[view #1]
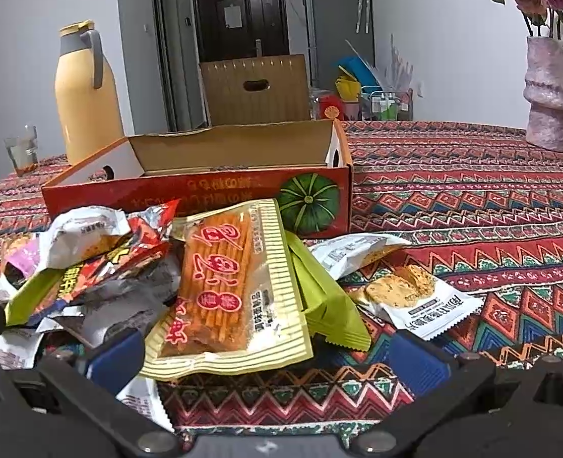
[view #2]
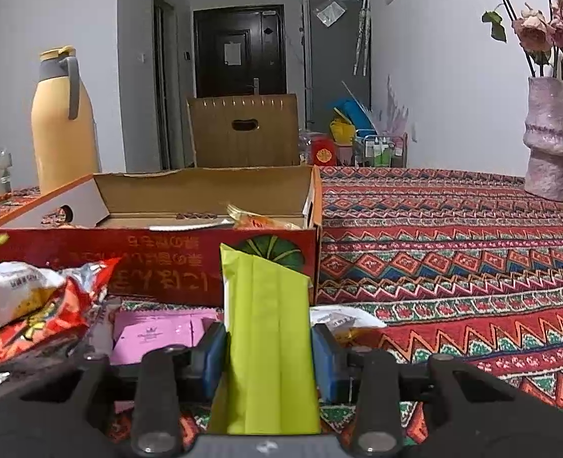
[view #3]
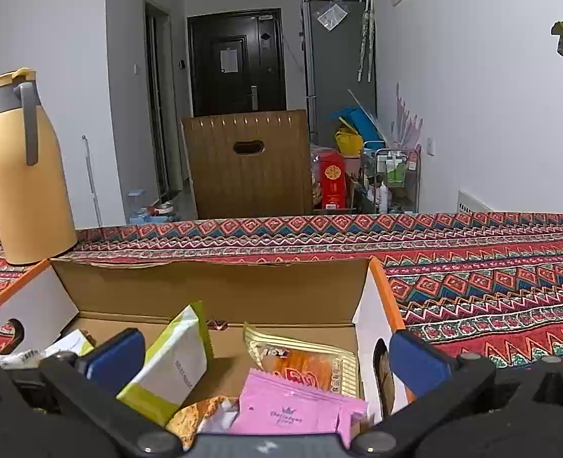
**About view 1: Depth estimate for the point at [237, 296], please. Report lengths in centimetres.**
21.9 cm.

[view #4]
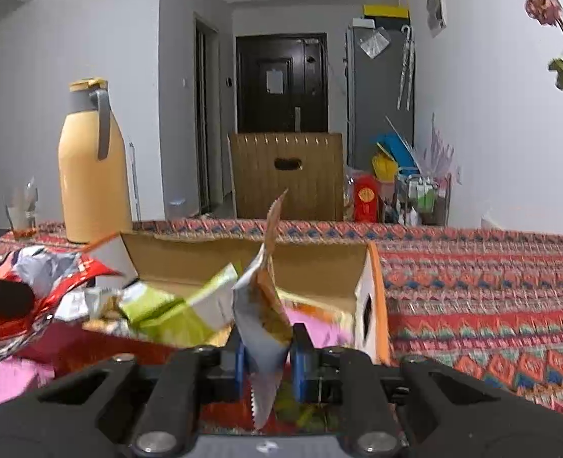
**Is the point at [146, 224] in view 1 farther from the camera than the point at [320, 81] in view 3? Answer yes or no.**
No.

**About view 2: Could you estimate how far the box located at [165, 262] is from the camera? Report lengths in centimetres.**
28.0 cm.

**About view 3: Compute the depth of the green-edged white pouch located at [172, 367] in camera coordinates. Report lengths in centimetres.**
22.9 cm.

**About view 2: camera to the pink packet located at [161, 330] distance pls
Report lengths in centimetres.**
23.2 cm.

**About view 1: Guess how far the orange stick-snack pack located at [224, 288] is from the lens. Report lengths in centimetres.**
22.1 cm.

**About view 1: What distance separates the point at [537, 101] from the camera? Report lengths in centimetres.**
60.8 cm.

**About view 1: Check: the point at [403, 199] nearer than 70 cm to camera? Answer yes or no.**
Yes.

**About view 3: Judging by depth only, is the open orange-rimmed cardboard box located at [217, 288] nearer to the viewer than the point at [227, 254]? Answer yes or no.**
Yes.

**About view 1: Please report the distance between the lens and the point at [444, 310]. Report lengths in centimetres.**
22.2 cm.

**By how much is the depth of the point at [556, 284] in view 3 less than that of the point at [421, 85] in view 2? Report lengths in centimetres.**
135.3 cm.

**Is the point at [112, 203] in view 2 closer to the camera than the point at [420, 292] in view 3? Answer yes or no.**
No.

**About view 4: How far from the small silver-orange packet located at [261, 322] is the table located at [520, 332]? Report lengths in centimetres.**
35.4 cm.

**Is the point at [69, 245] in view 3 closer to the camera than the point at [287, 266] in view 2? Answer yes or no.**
No.

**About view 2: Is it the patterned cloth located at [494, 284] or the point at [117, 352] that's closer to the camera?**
The point at [117, 352].

